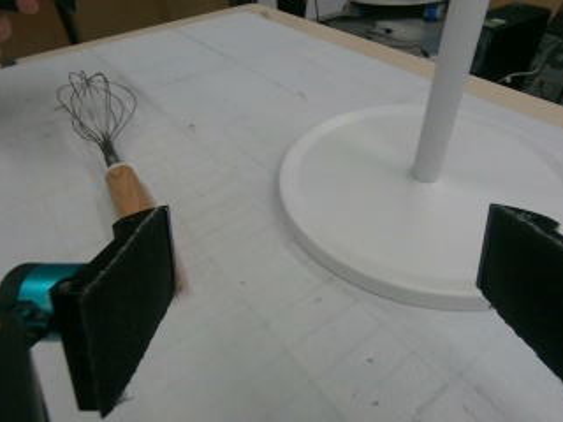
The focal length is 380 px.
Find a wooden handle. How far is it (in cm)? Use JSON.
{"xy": [127, 190], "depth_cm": 25.5}
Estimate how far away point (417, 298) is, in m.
0.199
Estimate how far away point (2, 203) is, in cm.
28.3
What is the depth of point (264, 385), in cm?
17.5
